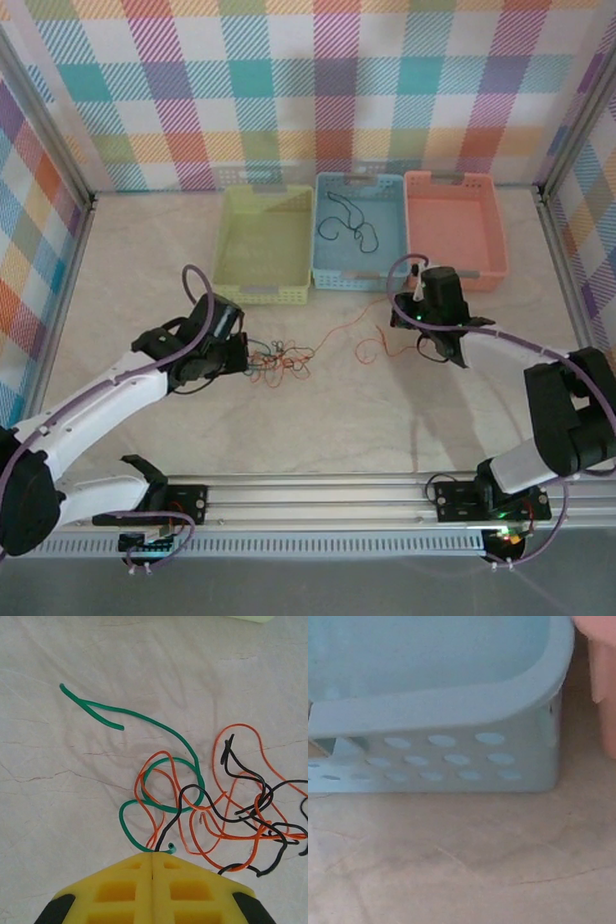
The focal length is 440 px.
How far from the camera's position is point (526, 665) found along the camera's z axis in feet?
0.650

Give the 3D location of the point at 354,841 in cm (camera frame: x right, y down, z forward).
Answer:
(-4.8, 3.2, 18.9)

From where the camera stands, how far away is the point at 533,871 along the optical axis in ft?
0.533

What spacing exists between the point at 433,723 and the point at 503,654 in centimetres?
11.3

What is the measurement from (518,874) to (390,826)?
6.0cm

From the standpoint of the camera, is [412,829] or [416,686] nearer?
[412,829]

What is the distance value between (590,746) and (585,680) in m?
0.030

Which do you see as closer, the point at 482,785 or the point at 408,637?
the point at 482,785

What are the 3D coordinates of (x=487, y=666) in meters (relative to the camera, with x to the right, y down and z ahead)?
(0.011, -0.046, 0.204)

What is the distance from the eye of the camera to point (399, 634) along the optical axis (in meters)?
0.227

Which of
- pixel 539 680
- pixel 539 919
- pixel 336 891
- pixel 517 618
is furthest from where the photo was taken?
pixel 517 618

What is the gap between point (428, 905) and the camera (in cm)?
16.8

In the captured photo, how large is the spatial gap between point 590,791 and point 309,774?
0.361 feet

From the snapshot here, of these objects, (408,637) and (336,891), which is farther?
(408,637)

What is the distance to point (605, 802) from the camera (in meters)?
0.166

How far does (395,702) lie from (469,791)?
0.084 meters

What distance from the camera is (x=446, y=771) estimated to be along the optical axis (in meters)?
0.156

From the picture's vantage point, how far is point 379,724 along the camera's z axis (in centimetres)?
10.5

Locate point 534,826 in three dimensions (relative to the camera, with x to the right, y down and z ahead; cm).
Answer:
(2.8, 2.2, 17.0)

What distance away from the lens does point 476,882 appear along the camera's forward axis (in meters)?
0.167

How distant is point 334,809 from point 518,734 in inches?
4.34

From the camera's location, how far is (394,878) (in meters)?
0.176

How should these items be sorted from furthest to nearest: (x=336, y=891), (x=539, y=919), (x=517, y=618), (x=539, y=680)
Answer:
(x=517, y=618)
(x=336, y=891)
(x=539, y=919)
(x=539, y=680)
